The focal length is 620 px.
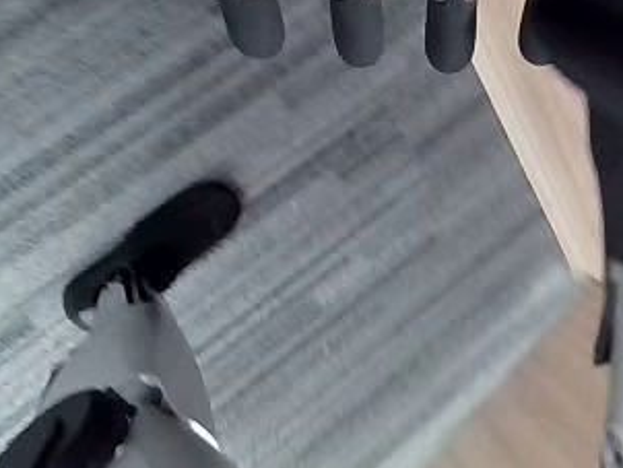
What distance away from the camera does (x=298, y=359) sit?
2.539 feet

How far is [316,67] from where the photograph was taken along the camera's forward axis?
65.3 centimetres

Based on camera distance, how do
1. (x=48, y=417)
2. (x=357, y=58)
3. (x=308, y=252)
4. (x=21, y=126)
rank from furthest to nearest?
1. (x=308, y=252)
2. (x=21, y=126)
3. (x=48, y=417)
4. (x=357, y=58)

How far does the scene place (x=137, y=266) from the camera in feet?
2.19

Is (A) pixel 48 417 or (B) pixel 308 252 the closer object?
(A) pixel 48 417

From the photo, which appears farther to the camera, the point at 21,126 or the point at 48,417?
the point at 21,126

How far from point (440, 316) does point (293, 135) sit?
314 mm

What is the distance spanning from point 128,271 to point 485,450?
0.46 meters

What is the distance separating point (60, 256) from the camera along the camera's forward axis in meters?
0.66

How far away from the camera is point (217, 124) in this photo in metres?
0.65

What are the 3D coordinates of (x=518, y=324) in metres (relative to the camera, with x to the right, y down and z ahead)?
(0.290, 0.127, 0.855)

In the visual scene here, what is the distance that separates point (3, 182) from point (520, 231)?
57.7cm

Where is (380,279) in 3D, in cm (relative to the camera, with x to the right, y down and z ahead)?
(8.6, 5.4, 76.6)

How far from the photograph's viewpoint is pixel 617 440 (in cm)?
5.9

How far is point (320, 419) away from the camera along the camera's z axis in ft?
2.67

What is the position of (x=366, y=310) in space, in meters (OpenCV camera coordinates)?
(0.069, 0.092, 0.776)

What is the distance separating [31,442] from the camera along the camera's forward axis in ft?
1.24

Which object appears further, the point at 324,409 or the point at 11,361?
the point at 324,409

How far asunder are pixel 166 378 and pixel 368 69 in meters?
0.39

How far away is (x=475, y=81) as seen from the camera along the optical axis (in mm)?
703

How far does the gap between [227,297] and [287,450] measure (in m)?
0.23

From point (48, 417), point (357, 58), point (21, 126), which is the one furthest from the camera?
point (21, 126)

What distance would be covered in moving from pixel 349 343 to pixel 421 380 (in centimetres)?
12.7
